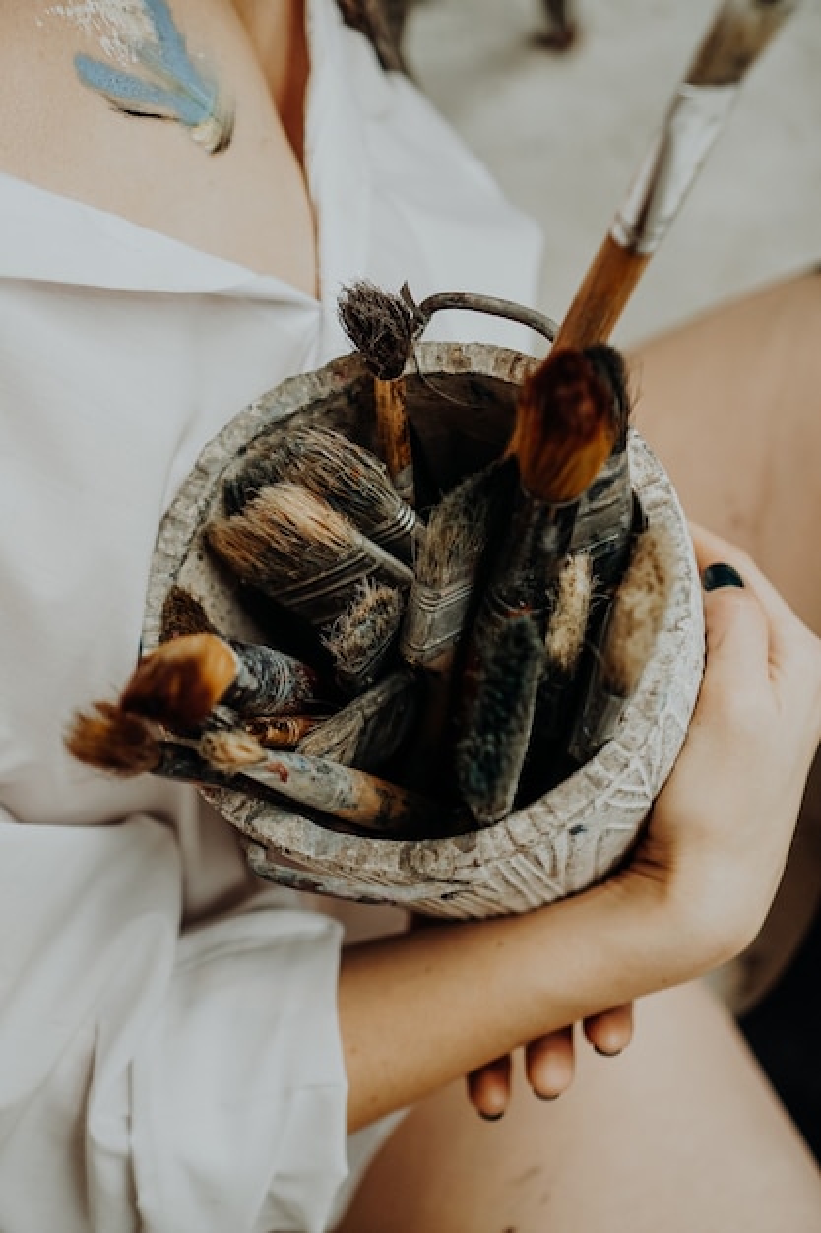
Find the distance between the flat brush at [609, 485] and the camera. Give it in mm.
490
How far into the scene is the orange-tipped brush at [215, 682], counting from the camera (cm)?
44.9
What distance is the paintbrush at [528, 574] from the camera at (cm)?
48.5
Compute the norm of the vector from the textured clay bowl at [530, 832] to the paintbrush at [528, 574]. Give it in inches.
3.2
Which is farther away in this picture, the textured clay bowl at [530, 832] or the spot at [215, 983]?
spot at [215, 983]
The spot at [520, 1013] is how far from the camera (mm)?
620
